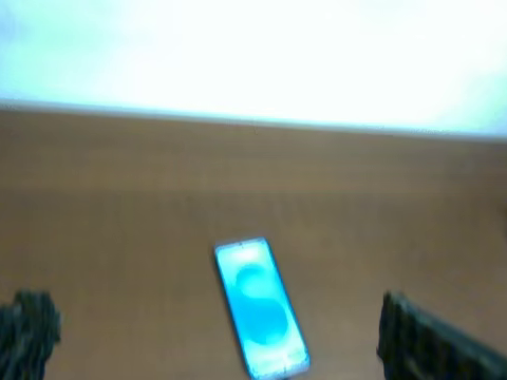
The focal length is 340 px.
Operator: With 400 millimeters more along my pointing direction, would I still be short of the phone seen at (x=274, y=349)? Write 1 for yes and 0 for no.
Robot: 0
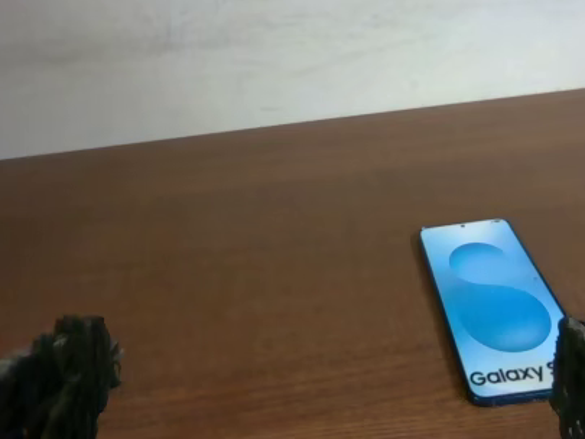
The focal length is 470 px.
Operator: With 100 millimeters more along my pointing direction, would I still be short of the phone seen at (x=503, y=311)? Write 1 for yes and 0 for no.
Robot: 1
